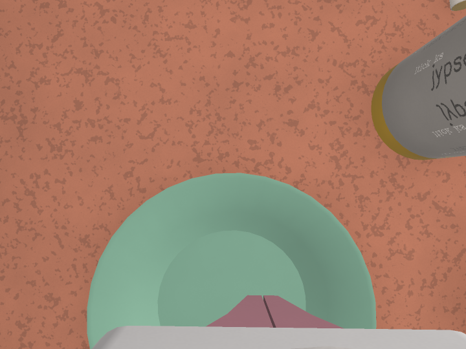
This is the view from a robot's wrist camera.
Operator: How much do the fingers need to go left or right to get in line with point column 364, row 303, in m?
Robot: My estimate is 0.064 m to the right.
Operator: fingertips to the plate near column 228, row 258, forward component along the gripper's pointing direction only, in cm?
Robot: Roughly 5.3 cm.
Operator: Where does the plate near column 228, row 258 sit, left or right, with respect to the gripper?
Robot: Left!
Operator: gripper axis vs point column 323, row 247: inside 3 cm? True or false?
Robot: false
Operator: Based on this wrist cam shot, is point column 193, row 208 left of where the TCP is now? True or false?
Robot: true
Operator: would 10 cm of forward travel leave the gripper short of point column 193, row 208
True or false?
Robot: false
